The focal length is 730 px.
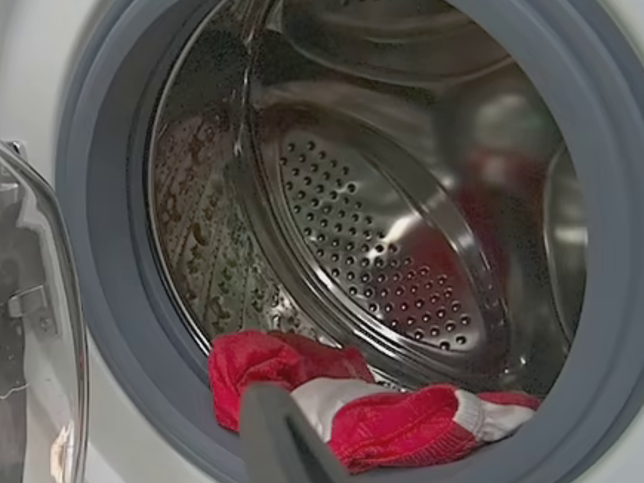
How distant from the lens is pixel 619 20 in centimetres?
31.1

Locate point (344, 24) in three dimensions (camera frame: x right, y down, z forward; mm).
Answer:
(13, -199, 744)

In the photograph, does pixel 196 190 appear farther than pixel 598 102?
Yes

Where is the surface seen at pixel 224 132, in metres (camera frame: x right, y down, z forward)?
(-0.102, -0.114, 0.782)

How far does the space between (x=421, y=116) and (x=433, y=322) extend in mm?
203

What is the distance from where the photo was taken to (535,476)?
1.210 ft

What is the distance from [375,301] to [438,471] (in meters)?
0.41

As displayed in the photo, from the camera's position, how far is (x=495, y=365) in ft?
2.55

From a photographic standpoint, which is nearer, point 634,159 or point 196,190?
point 634,159

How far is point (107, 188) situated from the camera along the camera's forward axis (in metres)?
0.47

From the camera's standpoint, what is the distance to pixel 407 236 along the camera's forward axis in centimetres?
78.5

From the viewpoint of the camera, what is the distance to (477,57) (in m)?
0.70

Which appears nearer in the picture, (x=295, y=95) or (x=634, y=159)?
(x=634, y=159)

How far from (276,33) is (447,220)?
246 mm

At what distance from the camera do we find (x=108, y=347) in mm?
478

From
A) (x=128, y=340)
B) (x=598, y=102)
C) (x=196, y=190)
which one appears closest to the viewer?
(x=598, y=102)

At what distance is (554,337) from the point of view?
2.396ft

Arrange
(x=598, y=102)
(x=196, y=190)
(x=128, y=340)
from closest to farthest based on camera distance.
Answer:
(x=598, y=102) < (x=128, y=340) < (x=196, y=190)

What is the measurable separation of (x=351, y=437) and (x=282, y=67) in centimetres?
44.5

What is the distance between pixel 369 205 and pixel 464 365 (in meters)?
0.18

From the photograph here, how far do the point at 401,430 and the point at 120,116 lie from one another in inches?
10.24

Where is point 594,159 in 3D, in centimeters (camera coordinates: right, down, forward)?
(9.6, -2.9, 32.3)

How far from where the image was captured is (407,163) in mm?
763
